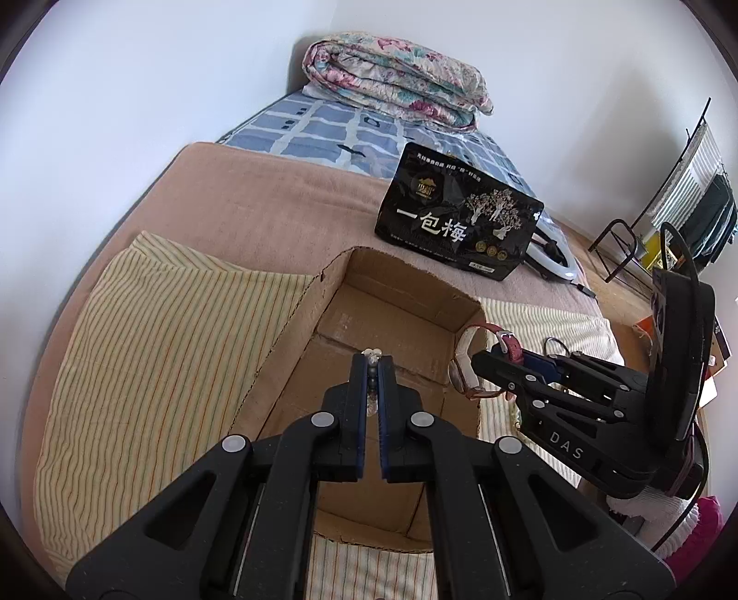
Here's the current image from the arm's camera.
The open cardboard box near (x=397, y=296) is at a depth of 0.333 metres.
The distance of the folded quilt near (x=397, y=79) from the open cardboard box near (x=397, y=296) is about 0.935 metres.
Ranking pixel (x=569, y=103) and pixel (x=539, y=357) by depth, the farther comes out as pixel (x=569, y=103).
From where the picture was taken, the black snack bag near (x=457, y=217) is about 0.396 metres away.
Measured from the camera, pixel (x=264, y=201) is 0.400 metres away.
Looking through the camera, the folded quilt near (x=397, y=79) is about 0.834 metres away.
